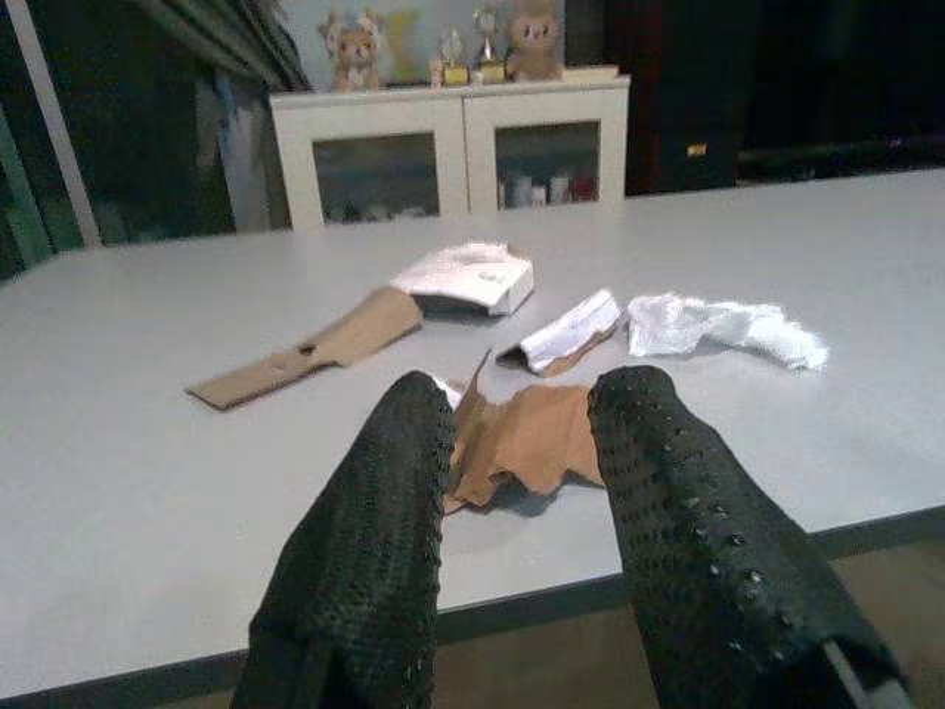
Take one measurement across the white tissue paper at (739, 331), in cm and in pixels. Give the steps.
True size ≈ 11.3 cm
Edges: (631, 322), (819, 338)
Size in pixels = √((819 - 631)² + (338 - 322)²) = 189 px
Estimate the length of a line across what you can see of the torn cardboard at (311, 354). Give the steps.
True size ≈ 15.7 cm
Edges: (213, 406), (413, 301)
Size in pixels = √((413 - 213)² + (406 - 301)²) = 226 px
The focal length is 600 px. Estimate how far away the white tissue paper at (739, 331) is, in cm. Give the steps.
Depth = focal length · true size / size in pixels = 600 · 11.3 / 189 = 35.9 cm
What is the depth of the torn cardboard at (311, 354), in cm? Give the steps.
Depth = focal length · true size / size in pixels = 600 · 15.7 / 226 = 41.7 cm
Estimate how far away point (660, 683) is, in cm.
7.0
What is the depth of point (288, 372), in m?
0.38
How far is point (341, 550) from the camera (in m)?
0.06
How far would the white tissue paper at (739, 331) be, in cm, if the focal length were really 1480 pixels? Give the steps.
Depth = focal length · true size / size in pixels = 1480 · 11.3 / 189 = 88.5 cm
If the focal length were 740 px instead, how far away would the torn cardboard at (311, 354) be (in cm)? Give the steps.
Depth = focal length · true size / size in pixels = 740 · 15.7 / 226 = 51.4 cm
